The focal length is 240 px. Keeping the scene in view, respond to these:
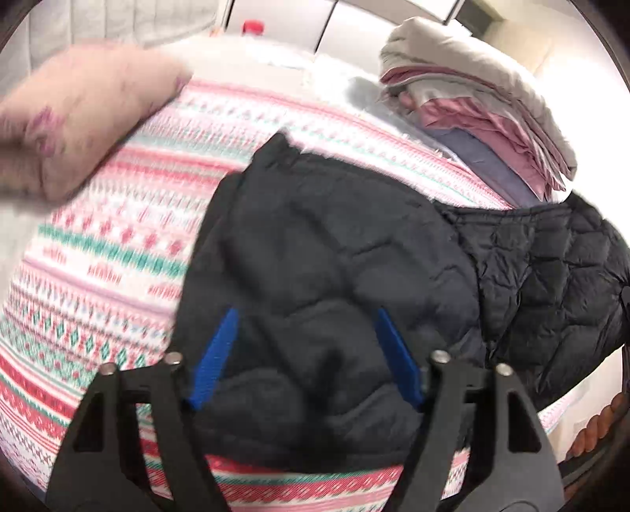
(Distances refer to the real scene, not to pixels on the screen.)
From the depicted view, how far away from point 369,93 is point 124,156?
2.730 feet

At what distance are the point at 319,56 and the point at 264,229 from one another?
1302 millimetres

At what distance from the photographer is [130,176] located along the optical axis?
0.771 ft

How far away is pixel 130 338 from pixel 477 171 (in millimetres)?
953

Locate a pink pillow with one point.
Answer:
[78, 118]

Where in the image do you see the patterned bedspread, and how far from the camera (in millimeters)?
[118, 256], 184 millimeters

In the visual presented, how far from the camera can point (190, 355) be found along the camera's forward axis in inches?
2.67

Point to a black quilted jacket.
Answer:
[323,252]

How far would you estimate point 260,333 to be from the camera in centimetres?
16.1

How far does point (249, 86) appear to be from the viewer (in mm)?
472

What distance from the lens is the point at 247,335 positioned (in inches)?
6.25

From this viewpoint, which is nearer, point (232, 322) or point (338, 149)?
point (232, 322)

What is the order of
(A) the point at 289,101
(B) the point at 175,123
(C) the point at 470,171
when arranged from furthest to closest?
1. (C) the point at 470,171
2. (A) the point at 289,101
3. (B) the point at 175,123

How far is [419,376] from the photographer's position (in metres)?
0.061

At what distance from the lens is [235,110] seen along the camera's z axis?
15.23 inches

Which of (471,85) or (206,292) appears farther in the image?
(471,85)

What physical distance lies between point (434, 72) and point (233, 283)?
759 mm

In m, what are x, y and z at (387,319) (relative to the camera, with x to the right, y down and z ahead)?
(0.035, 0.030, 0.095)

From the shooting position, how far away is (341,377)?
6.05 inches

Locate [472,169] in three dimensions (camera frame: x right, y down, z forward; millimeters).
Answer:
(571, -270, 655)
